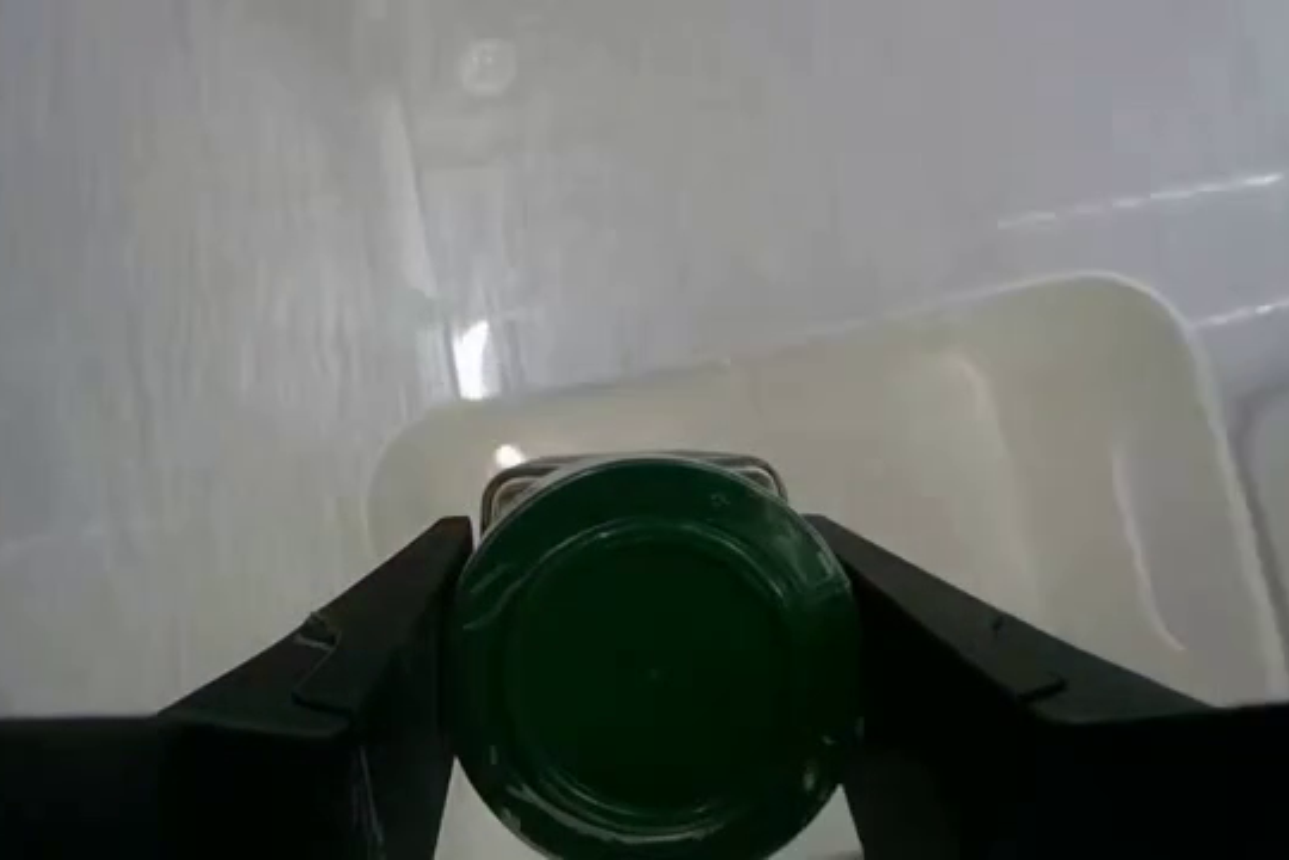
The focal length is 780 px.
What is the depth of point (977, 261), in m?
0.251
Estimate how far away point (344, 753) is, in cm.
5.4
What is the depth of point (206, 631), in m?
0.261
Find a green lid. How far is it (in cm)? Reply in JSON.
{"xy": [655, 689], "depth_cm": 7.9}
